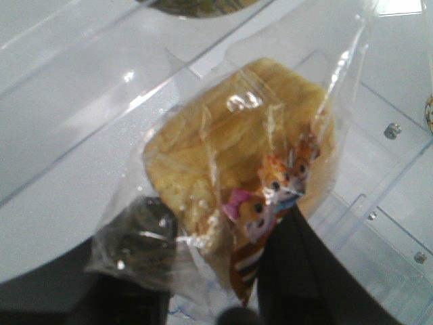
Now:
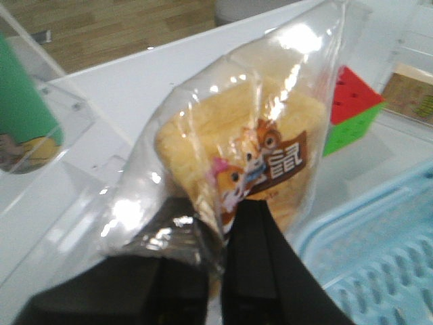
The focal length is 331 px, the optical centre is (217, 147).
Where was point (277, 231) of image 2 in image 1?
on the gripper
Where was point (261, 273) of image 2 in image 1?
on the gripper
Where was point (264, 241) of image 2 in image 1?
on the gripper
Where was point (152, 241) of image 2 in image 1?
moved
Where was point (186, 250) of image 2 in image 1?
moved
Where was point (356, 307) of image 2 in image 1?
out of view
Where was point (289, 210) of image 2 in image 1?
moved
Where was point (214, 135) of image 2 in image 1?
moved
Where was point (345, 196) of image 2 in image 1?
out of view
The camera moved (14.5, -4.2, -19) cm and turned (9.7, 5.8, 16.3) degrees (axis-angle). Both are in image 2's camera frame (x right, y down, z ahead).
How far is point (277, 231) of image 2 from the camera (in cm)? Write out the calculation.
Same point in image 1: it moves with the camera, so can't triangulate
Depth by eye ≈ 9.6 cm
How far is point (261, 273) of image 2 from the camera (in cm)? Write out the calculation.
Same point in image 1: it moves with the camera, so can't triangulate
Depth by eye ≈ 7.6 cm
